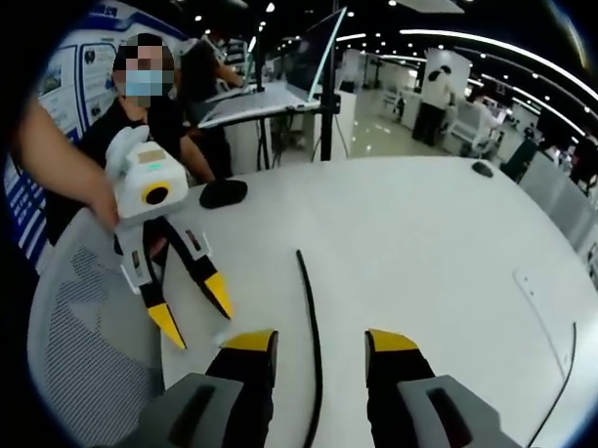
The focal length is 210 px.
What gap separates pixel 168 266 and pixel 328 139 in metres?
0.562

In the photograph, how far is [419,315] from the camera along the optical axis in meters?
0.210

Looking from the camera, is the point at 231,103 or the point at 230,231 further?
the point at 231,103

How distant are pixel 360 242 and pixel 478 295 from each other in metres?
0.218

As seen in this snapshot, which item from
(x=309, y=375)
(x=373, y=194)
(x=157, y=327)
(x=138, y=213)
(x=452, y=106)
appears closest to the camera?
(x=138, y=213)

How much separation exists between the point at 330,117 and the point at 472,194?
0.469 meters

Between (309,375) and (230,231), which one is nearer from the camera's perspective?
(309,375)

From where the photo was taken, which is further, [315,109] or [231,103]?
[231,103]

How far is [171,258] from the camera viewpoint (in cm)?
29.0

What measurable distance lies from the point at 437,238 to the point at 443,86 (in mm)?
3320

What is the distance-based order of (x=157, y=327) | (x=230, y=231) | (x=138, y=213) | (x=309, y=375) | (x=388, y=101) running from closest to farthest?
(x=138, y=213) → (x=309, y=375) → (x=157, y=327) → (x=230, y=231) → (x=388, y=101)

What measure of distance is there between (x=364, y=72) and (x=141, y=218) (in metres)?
5.790

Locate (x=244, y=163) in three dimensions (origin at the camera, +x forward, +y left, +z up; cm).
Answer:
(155.0, 43.2, 47.9)

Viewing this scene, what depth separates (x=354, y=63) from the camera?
152.43 inches

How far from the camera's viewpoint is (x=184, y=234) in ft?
0.631

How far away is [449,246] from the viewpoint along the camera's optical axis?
0.289 m

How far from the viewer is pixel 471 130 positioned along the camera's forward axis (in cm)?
169.9

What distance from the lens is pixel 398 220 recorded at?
340mm

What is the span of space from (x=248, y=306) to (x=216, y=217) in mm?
190

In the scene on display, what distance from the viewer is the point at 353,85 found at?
13.787ft

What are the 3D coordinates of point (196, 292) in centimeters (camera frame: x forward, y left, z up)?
(24.7, 14.1, -9.1)

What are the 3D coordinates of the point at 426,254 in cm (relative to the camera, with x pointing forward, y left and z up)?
(28.1, -20.1, -4.7)

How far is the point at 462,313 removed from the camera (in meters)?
0.198
